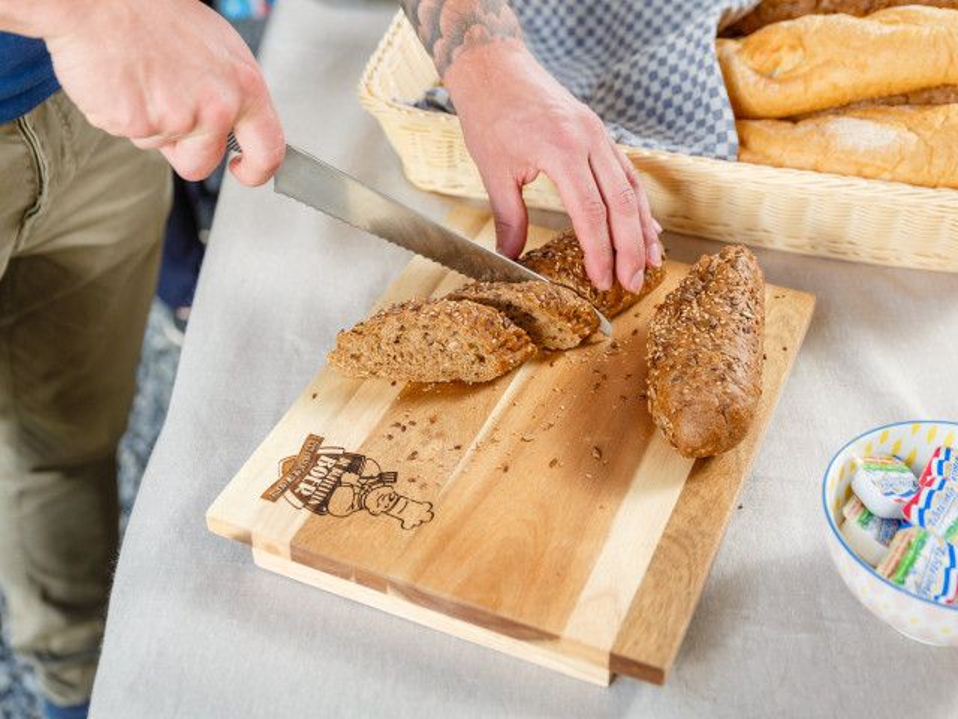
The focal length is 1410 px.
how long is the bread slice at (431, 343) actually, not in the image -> About 11.3 centimetres.
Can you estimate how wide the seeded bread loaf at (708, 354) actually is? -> About 6.2 centimetres.
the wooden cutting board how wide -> About 27.6 centimetres.
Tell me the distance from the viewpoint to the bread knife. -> About 82.8 centimetres.
